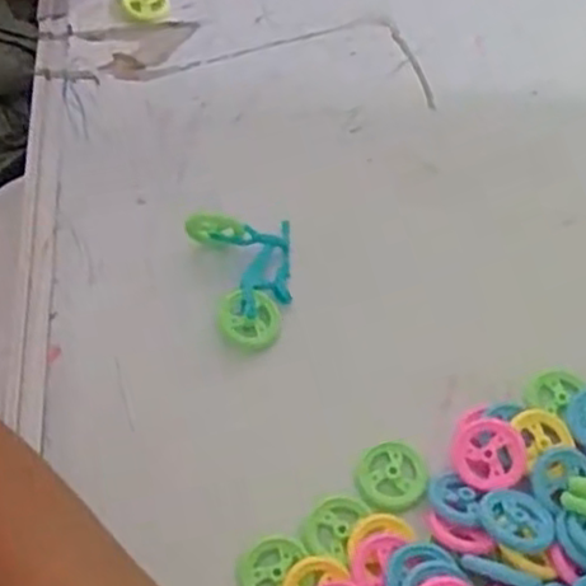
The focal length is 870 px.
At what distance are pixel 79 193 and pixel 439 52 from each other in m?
0.23

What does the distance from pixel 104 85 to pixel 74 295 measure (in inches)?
6.20

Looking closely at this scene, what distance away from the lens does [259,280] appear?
16.66 inches

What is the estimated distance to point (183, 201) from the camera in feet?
1.53

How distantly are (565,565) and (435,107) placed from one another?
0.27 metres

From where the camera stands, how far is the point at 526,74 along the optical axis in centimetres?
52.1

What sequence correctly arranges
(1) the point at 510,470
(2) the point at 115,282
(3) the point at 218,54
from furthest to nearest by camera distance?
1. (3) the point at 218,54
2. (2) the point at 115,282
3. (1) the point at 510,470

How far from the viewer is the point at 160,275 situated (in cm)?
43.4

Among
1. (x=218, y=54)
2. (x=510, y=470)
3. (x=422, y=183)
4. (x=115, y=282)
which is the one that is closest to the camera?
(x=510, y=470)

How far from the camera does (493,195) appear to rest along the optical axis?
1.603 feet

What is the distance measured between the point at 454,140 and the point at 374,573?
253 mm

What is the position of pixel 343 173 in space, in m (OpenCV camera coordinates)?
(0.028, -0.066, 0.481)

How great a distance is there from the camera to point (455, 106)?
506 mm

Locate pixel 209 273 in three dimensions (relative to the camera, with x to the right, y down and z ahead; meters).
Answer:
(-0.042, -0.010, 0.439)

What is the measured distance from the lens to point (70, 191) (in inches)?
18.54

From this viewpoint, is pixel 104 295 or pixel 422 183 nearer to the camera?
pixel 104 295

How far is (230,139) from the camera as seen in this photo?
1.610 ft

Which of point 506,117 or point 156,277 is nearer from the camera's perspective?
point 156,277

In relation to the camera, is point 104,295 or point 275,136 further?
point 275,136

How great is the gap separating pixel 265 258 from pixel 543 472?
0.533 ft

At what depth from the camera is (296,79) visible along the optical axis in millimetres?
512

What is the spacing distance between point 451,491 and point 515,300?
171mm

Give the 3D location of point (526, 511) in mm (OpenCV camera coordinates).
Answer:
(92, 86, 351)
